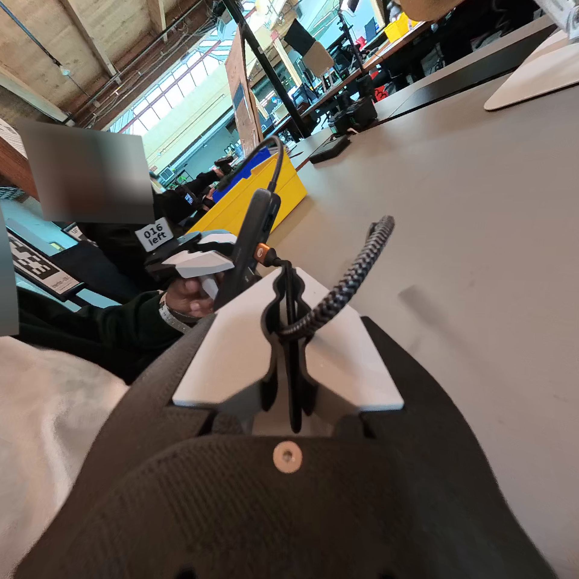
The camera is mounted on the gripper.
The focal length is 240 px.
viewer distance to the point at (x=405, y=261) ... 220mm
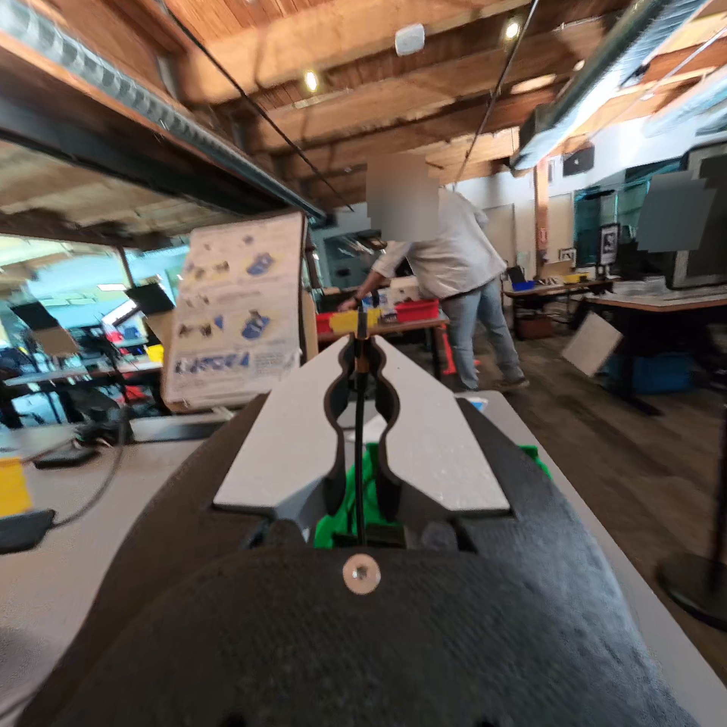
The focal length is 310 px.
viewer distance to the point at (x=218, y=158) ... 3343mm
